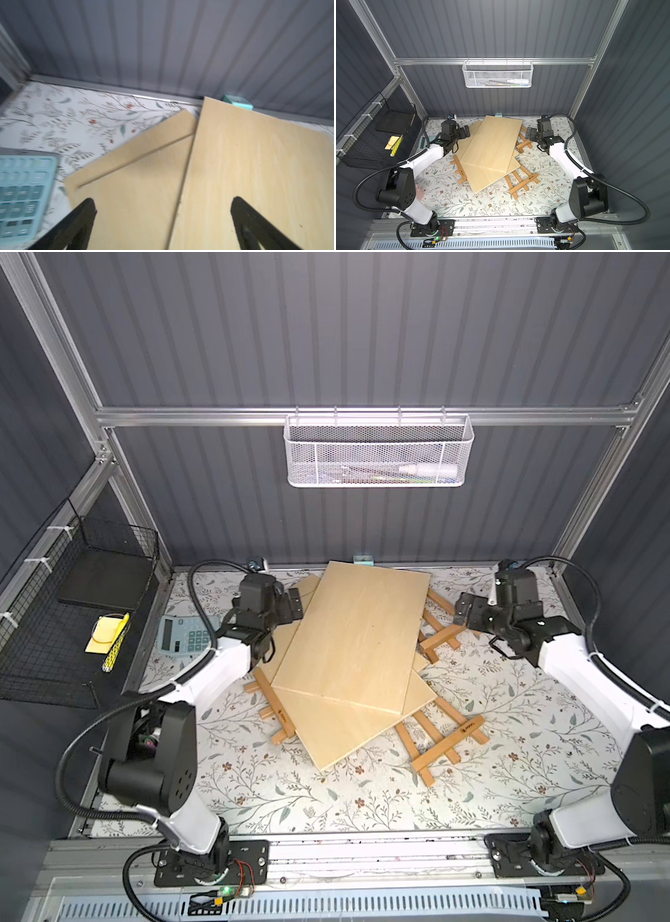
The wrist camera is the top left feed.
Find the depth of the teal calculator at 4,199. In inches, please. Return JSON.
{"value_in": 8.1}
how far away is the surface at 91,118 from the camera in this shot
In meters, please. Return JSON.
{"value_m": 0.316}
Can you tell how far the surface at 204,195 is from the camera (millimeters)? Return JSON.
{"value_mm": 234}
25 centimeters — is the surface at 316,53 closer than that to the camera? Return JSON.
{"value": false}
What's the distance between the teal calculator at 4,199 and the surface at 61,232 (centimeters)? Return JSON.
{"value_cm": 25.2}
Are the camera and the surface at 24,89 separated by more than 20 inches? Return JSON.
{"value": false}
